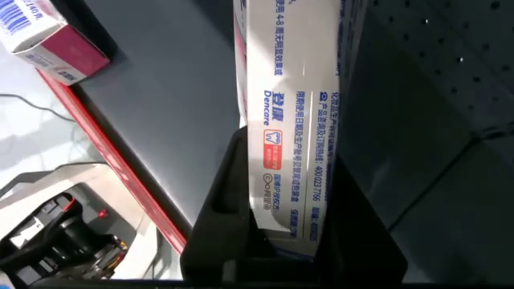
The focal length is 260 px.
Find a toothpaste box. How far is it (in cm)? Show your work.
Location: (40, 38)
Opposite edges: (25, 60), (65, 19)
Size in pixels = √((65 - 25)² + (60 - 19)²) = 57 px
Actual size ≈ 4.3 cm
Distance = focal length × actual size / size in pixels = 260 × 4.3 / 57 = 19.6 cm
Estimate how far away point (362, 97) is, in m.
0.288
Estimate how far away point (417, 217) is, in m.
0.272
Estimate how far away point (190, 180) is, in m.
0.247
